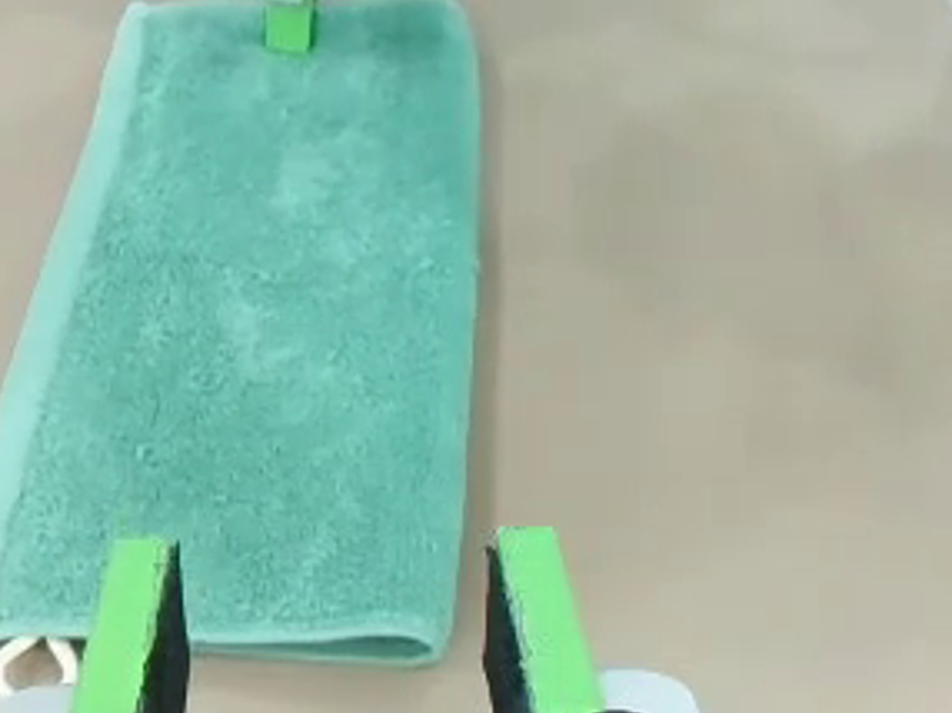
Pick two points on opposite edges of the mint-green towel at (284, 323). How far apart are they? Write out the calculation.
Actual size ≈ 18.5 cm
Endpoints: (30, 308), (472, 335)
Size in pixels = √((472 − 30)² + (335 − 308)²) = 443 px
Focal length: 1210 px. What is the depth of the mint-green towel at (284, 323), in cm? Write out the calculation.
Depth = focal length × actual size ÷ size in pixels = 1210 × 18.5 ÷ 443 = 50.5 cm
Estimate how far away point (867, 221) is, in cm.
51.6
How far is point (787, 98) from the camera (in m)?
0.57
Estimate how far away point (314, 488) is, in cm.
43.6
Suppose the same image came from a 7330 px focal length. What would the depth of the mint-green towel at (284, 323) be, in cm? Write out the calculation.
Depth = focal length × actual size ÷ size in pixels = 7330 × 18.5 ÷ 443 = 306.1 cm
